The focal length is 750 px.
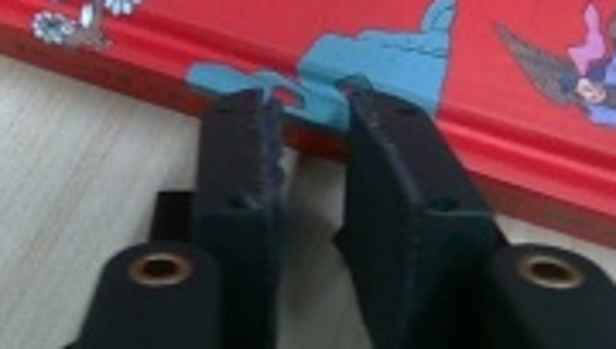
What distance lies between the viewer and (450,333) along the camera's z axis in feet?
0.249

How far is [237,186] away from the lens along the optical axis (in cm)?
7.3

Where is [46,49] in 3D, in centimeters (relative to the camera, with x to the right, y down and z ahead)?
(-3.6, -1.7, 9.8)

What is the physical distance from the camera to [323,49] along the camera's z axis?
0.099 m

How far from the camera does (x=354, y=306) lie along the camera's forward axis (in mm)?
103

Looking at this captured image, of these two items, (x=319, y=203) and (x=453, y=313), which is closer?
(x=453, y=313)

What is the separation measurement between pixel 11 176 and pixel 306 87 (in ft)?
0.157

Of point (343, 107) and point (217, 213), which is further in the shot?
point (343, 107)

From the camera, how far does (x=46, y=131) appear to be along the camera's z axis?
11.3 cm

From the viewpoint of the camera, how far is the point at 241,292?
72 millimetres

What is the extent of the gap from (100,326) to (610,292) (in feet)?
0.143

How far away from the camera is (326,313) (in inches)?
4.15

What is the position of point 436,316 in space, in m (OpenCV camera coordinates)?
(0.012, 0.014, 0.075)

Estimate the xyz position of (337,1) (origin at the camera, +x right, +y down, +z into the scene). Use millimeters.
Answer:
(4, -24, 102)

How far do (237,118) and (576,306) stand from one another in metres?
0.041

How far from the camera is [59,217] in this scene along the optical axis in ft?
0.356

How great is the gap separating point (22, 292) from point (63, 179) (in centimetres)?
1.8

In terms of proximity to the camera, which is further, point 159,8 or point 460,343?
point 159,8

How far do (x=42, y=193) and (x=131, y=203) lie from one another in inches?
0.53

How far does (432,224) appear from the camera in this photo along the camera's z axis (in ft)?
0.234

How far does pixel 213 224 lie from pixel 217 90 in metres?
0.031
